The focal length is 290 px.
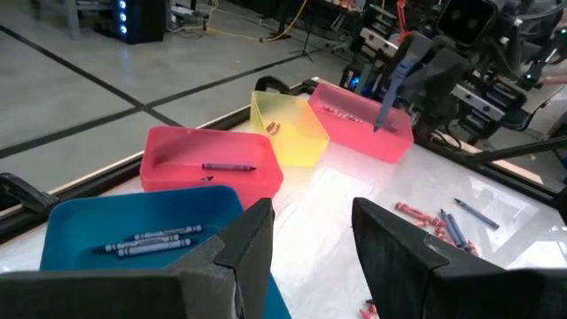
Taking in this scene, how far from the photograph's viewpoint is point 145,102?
183.8 centimetres

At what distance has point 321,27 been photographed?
349.8 centimetres

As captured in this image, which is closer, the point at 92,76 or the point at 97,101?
the point at 97,101

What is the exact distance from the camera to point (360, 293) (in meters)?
0.36

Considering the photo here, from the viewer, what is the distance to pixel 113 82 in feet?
6.31

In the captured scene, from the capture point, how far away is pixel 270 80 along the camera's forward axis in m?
0.75

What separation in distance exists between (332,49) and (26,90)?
2964 mm

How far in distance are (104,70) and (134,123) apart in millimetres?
687

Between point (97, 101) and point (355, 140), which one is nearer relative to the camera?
point (355, 140)

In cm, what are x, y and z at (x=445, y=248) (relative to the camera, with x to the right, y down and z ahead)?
(3.7, 2.0, 6.6)

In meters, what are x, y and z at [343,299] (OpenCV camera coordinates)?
(0.070, 0.168, 0.350)

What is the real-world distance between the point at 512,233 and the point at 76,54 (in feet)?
8.85

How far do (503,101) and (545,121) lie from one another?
3964 mm

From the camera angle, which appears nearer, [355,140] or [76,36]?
[355,140]

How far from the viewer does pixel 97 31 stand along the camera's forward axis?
8.005 feet

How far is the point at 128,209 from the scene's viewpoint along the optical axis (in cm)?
31.5

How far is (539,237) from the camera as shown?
58.1cm
